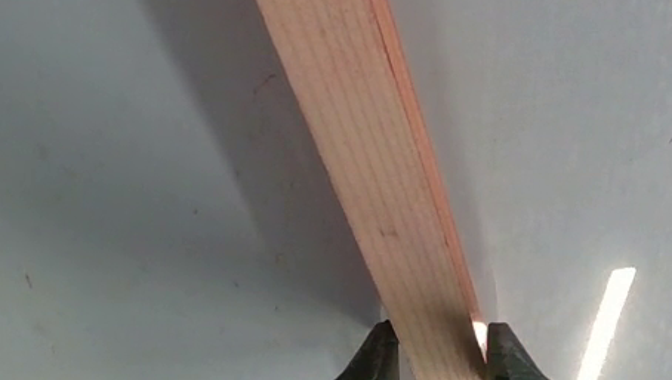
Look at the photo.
Could you check if point <261, 306> is closer to the camera than 60 millimeters? Format: JSON Answer: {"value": false}
Could you check if point <268, 229> is closer to the camera than 73 millimeters? Format: JSON Answer: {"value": false}
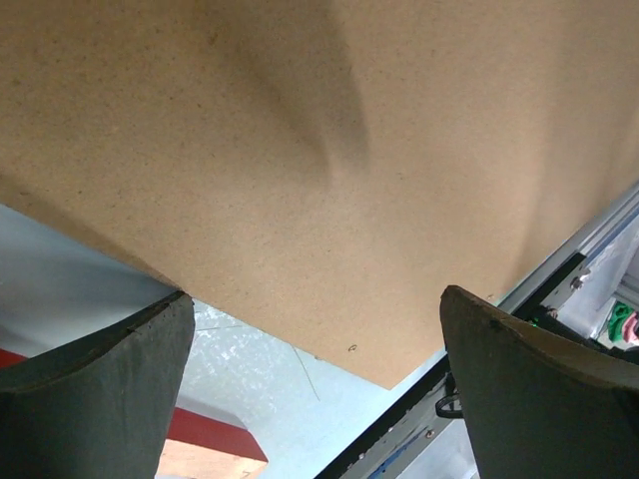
Could you check if point <448, 318> is closer to the camera than 80 millimeters? Format: JSON Answer: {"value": false}
Could you check if point <389, 314> is closer to the camera than 140 millimeters? Format: JSON Answer: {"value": false}
